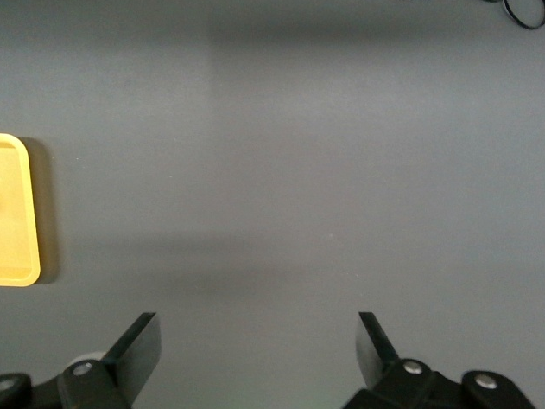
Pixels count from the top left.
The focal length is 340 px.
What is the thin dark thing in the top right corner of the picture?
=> A curved black loop, like a cable
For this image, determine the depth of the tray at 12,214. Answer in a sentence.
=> The camera's distance to the tray at 12,214 comes out to 58.4 centimetres.
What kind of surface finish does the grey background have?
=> Plain and smooth, with a soft sheen
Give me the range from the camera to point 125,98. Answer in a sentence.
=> Relative to the camera, point 125,98 sits at a depth of 55.0 centimetres.
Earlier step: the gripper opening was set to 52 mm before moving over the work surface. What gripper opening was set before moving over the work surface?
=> The gripper opening was set to 52 mm.
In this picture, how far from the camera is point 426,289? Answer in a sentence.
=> In camera coordinates, point 426,289 has a depth of 58.4 centimetres.
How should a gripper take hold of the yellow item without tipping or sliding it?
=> Grip it gently by its raised rim and keep it level while lifting.
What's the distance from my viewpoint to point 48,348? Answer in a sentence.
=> The distance from the camera to point 48,348 is 62.7 centimetres.
